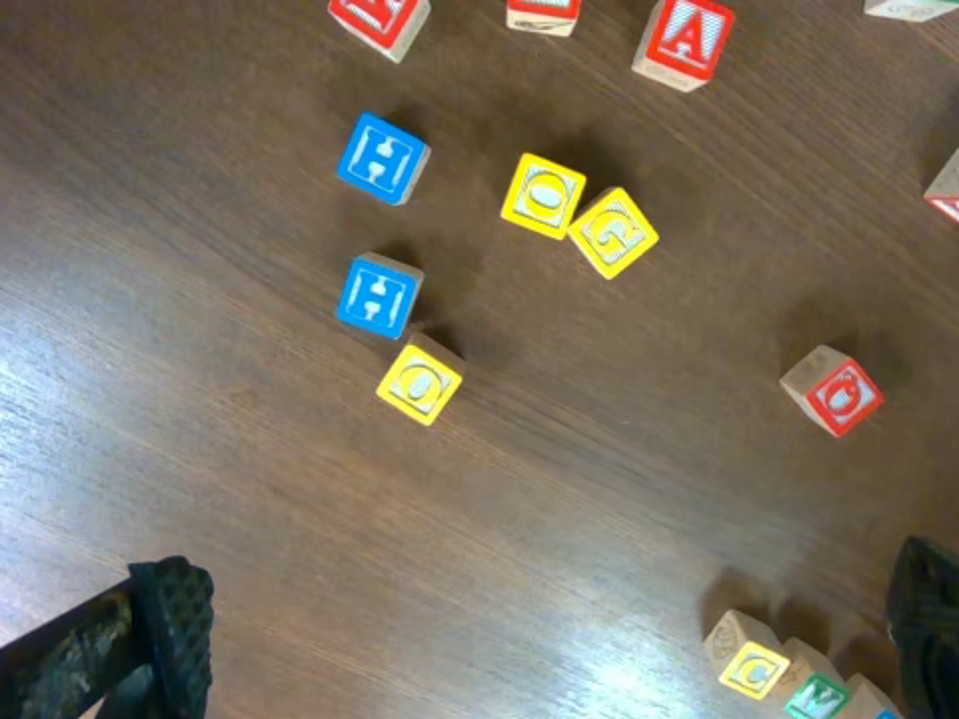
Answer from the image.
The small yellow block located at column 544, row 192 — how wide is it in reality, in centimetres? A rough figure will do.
roughly 3 centimetres
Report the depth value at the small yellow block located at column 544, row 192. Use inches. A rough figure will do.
The camera is 11 inches from the small yellow block located at column 544, row 192.
